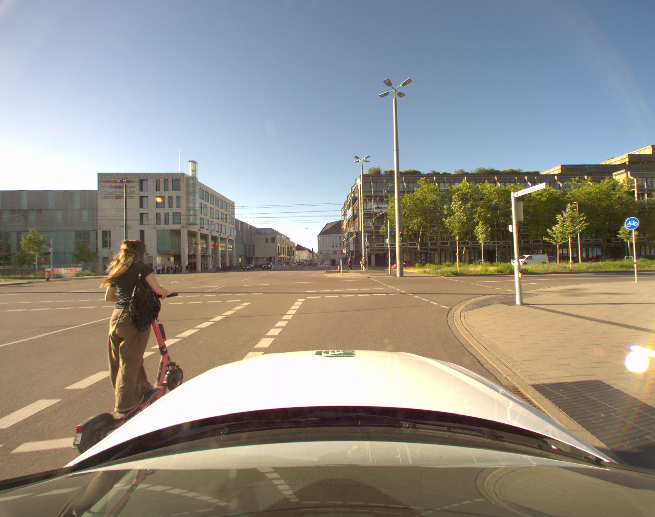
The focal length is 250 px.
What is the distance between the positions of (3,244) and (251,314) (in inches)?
3049

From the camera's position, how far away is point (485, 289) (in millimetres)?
11457

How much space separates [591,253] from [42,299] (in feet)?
321

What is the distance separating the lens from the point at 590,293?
924cm

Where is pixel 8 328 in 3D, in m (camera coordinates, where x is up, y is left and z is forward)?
(-1.65, 7.54, 5.72)

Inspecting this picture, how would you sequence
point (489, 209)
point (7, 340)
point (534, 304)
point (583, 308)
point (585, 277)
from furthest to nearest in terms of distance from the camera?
point (489, 209), point (585, 277), point (534, 304), point (583, 308), point (7, 340)

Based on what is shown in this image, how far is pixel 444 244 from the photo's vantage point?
183 feet

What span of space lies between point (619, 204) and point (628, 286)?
60.9 metres

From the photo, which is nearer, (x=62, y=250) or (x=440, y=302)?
(x=440, y=302)

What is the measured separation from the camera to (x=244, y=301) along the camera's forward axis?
9160 millimetres

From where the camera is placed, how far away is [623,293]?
8.94 metres

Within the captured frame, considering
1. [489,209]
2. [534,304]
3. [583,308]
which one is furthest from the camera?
[489,209]

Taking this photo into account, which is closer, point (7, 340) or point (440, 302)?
point (7, 340)

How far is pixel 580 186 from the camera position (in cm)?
4729

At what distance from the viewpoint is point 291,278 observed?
745 inches

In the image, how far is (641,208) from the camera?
47.0 meters

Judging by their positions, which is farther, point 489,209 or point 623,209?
point 623,209

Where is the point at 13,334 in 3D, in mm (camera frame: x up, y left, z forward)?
(-1632, 6803, 5236)

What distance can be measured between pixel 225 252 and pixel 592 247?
307 ft

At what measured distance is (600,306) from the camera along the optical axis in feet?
22.7

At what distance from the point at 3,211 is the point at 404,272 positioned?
79.3 metres

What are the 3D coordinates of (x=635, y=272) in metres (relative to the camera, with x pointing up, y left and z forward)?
(-1.16, -22.54, 18.21)

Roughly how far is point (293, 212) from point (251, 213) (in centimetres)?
439
